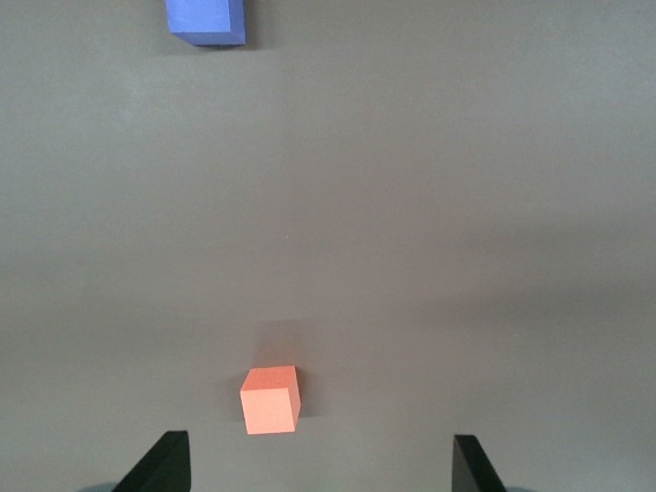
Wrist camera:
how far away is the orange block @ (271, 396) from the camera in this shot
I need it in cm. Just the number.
54.7

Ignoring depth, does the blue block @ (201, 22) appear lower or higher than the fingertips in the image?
higher

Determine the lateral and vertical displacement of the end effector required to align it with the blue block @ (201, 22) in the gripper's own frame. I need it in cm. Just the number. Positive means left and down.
13.2, -27.2

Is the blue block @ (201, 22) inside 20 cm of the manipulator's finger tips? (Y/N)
N

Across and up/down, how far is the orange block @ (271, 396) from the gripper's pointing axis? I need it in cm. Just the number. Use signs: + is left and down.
8.8, 12.7

